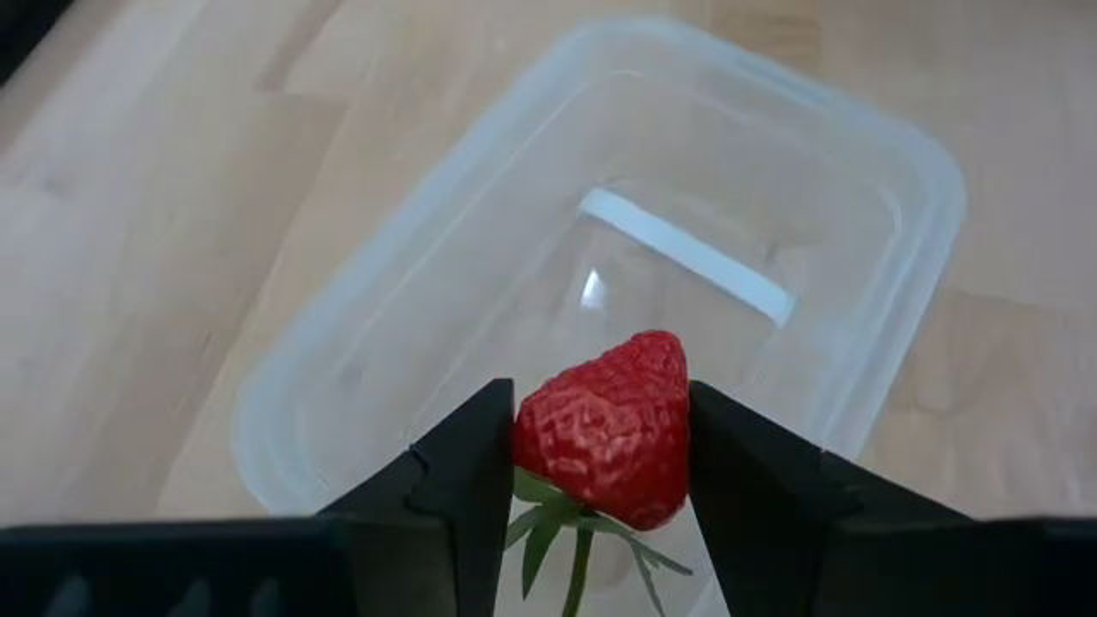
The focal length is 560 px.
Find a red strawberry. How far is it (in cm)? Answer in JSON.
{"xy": [604, 420], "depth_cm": 8.6}
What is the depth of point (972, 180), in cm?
20.6
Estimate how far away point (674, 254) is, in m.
0.196
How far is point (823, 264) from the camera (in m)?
0.193
